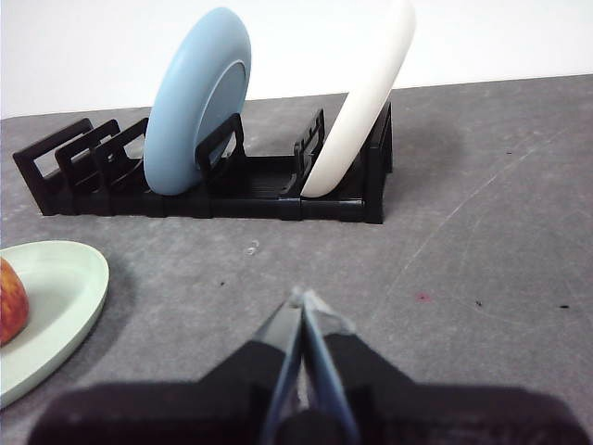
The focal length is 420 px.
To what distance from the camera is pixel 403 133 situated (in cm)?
56.0

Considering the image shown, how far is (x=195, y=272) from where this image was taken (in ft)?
1.191

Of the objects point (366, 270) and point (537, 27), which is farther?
point (537, 27)

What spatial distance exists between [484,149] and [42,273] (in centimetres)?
47.7

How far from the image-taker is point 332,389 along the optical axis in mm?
84

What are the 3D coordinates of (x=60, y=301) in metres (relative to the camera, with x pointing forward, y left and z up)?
(0.353, 0.204, -0.068)

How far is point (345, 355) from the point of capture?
0.294ft

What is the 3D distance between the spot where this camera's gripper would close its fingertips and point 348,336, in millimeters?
35

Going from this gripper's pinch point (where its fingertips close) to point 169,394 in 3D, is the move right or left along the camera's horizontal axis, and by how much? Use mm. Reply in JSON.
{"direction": "left", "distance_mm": 18}

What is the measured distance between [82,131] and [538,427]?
590 mm

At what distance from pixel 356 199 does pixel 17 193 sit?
0.469 m

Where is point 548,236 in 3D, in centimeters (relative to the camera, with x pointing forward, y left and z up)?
(33.8, -19.6, -1.3)

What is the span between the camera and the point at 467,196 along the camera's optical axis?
0.408 meters

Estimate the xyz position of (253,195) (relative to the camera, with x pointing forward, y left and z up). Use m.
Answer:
(0.459, 0.056, 0.029)

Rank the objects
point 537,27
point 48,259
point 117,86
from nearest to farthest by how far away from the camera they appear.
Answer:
point 48,259 < point 537,27 < point 117,86

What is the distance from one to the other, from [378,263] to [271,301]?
0.303 ft

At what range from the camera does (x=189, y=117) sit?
0.358m

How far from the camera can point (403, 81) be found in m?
0.727

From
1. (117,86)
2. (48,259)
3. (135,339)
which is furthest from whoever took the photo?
(117,86)

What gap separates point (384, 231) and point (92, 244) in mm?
292

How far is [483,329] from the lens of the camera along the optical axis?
27.0 cm

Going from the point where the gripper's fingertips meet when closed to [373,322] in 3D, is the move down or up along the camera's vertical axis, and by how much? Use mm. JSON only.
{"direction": "down", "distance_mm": 44}

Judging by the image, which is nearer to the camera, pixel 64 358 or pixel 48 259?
pixel 64 358

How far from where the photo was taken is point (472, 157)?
47.7 centimetres

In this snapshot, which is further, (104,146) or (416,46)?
(416,46)

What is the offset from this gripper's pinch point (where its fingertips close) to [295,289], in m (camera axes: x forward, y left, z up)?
(0.189, 0.007, -0.027)

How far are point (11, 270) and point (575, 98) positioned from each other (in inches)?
26.83
